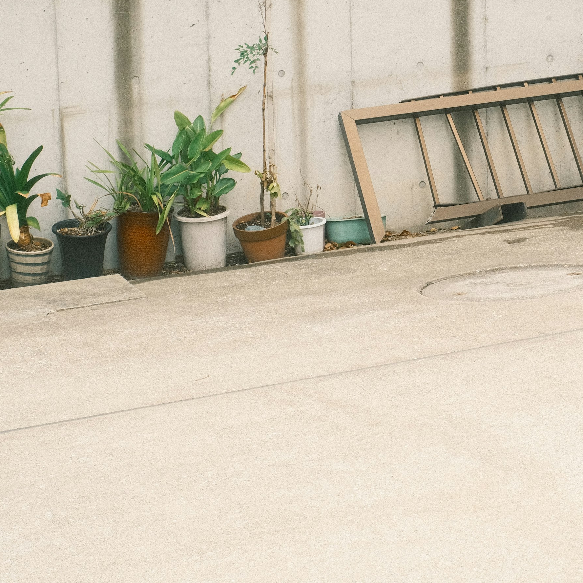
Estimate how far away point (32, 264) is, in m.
6.496
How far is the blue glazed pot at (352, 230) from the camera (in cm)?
740.2
